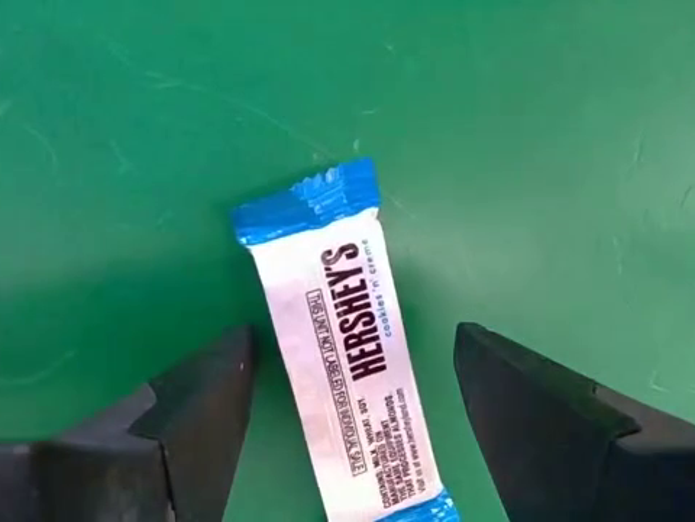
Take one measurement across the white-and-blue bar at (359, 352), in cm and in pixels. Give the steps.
Real span ≈ 2.9 cm
Edge pixels: (285, 371), (406, 341)
Apparent span = √((406 − 285)² + (371 − 341)²) = 125 px
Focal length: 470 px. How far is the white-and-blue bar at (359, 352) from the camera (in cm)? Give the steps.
Depth = focal length × real span / apparent span = 470 × 2.9 / 125 = 10.9 cm
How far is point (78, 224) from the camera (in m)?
0.095
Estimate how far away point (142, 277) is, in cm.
9.9
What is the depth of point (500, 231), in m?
0.117
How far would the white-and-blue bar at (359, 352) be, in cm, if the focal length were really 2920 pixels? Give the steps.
Depth = focal length × real span / apparent span = 2920 × 2.9 / 125 = 67.7 cm
